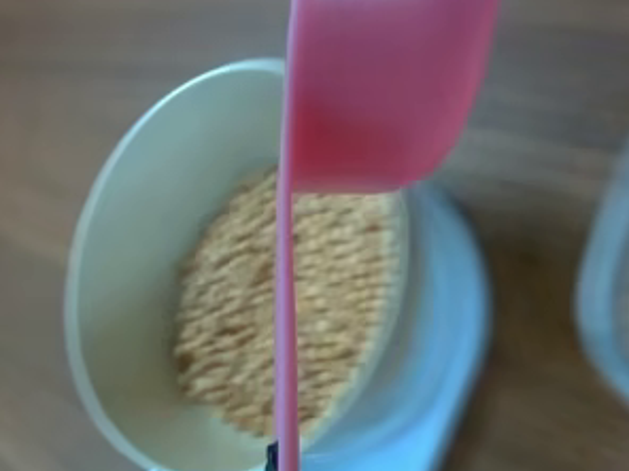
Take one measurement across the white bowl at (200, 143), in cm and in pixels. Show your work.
Physical span ≈ 16.2 cm
Opposite edges: (161, 470), (178, 89)
Span in the image = sqrt((178 - 161)^2 + (470 - 89)^2) = 381 px
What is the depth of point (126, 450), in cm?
28.3
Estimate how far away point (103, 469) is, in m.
0.440
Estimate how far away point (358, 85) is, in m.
0.103
